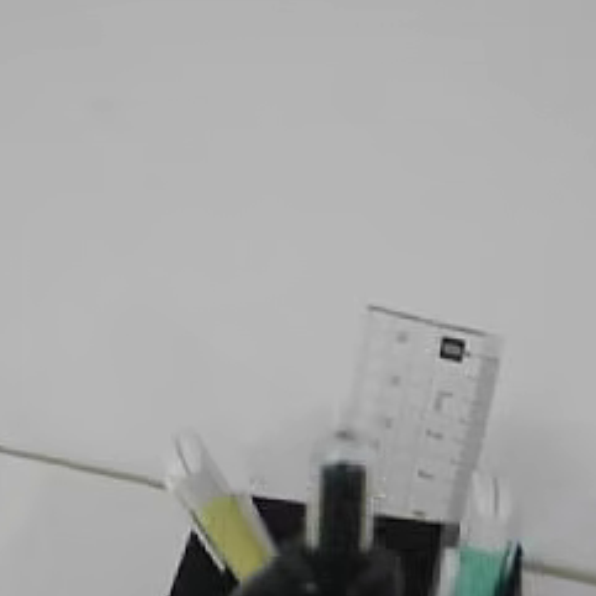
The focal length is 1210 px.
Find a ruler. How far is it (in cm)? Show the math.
Location: (424, 374)
Edge pixels: (398, 516), (436, 322)
Size in the image = sqrt((436 - 398)**2 + (516 - 322)**2) = 198 px
Actual size ~ 4.4 cm
Distance from the camera = focal length * actual size / size in the image = 1210 * 4.4 / 198 = 26.9 cm
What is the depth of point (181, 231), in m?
0.482
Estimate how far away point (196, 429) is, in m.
0.425
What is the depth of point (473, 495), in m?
0.247
